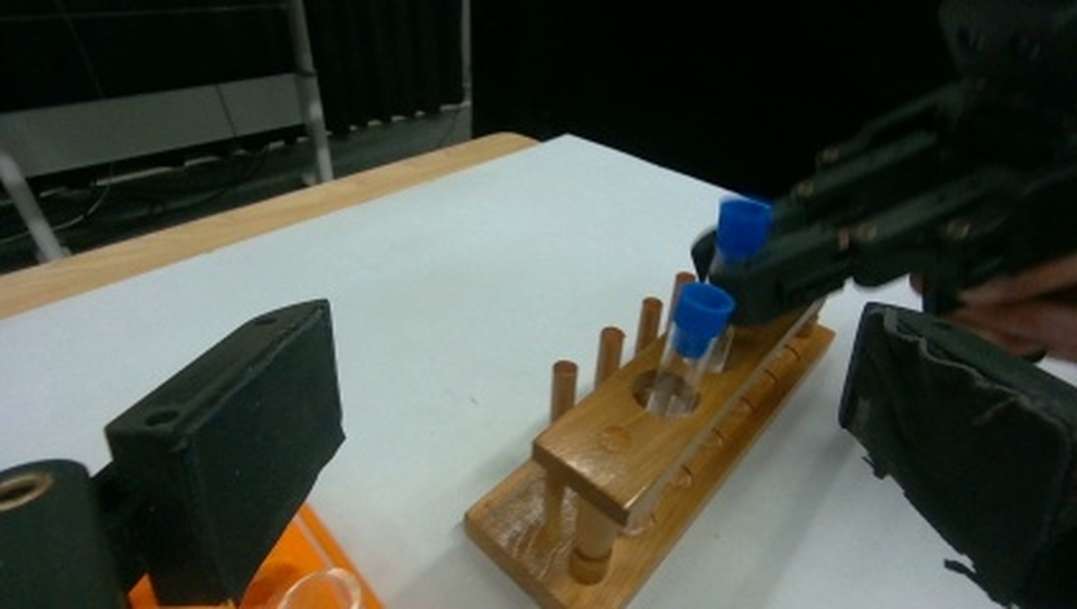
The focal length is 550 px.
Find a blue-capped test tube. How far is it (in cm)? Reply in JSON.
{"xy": [704, 300], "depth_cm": 16.9}
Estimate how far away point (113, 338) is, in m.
0.314
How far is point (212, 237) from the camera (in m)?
0.446
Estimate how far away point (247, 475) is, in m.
0.068
